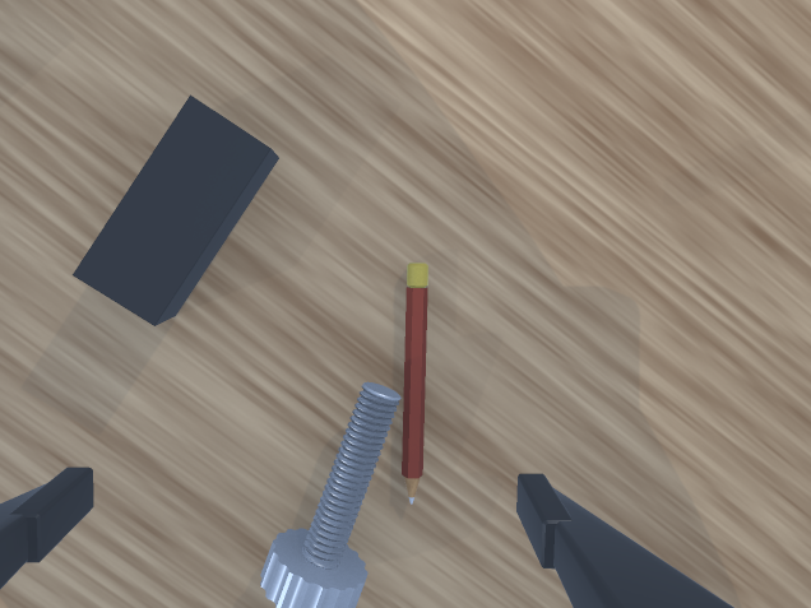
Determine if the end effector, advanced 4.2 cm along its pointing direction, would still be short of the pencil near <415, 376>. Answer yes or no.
yes

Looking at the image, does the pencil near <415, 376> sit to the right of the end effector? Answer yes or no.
yes

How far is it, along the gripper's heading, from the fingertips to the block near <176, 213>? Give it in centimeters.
7.5 cm

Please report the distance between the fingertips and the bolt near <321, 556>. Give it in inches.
3.9 in

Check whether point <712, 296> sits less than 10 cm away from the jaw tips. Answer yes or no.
no

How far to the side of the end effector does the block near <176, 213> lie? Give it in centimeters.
left: 5.4 cm

